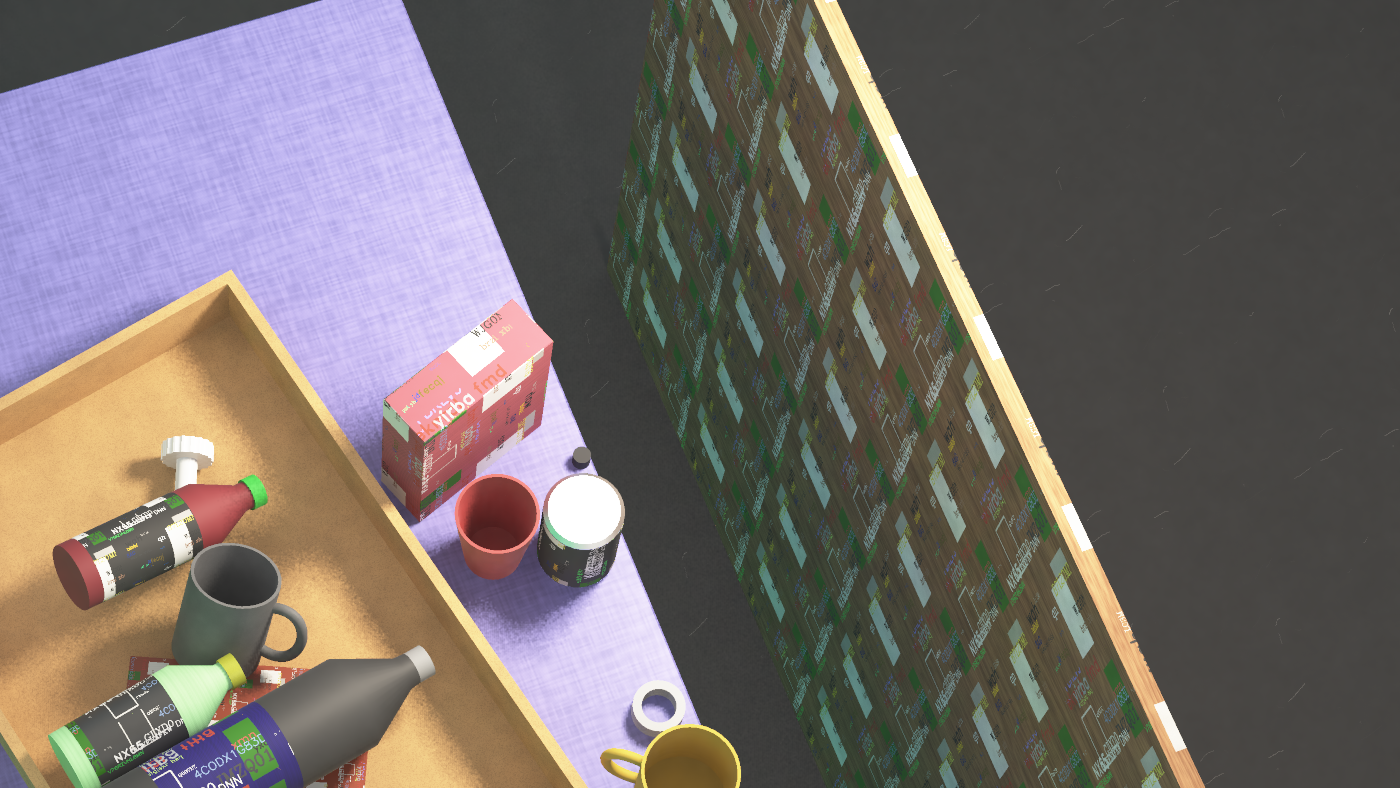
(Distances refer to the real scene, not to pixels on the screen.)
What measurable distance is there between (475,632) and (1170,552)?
56.19 inches

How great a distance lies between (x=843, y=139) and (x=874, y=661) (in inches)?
28.18

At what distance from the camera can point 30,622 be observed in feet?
9.197

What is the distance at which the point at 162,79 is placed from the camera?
3036mm

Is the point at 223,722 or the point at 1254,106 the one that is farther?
the point at 1254,106

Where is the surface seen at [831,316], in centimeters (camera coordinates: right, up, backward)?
(13.3, 7.8, -313.4)

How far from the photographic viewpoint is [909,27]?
421.3 cm

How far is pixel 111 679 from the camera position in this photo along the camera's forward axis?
279.0 cm

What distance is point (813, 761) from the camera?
3791 millimetres

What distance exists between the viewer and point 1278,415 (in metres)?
4.041

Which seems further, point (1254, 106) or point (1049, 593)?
point (1254, 106)

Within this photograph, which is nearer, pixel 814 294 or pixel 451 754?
pixel 451 754

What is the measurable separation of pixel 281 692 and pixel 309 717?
3.8 cm

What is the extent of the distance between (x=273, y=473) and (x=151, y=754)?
1.058 feet

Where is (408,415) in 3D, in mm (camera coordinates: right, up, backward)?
(-255, -19, -2711)

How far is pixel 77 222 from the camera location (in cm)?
296.6

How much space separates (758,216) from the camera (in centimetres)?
327.1
